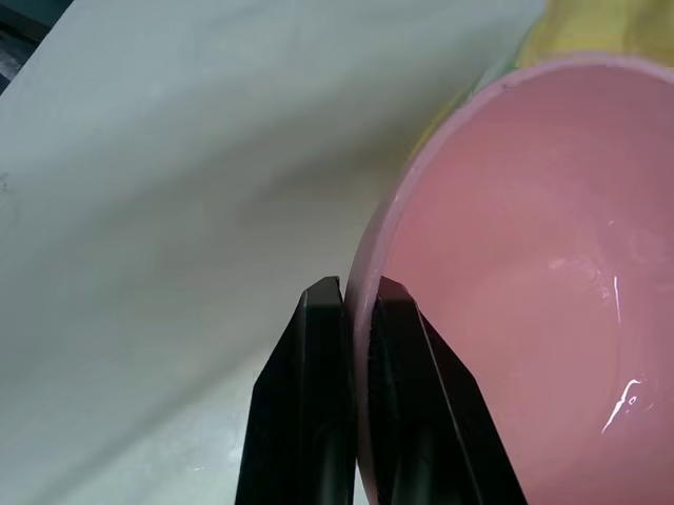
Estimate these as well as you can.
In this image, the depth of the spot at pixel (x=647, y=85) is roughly 0.095m.
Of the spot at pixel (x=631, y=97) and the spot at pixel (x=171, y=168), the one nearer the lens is the spot at pixel (x=631, y=97).
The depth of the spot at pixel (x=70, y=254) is 0.228m.
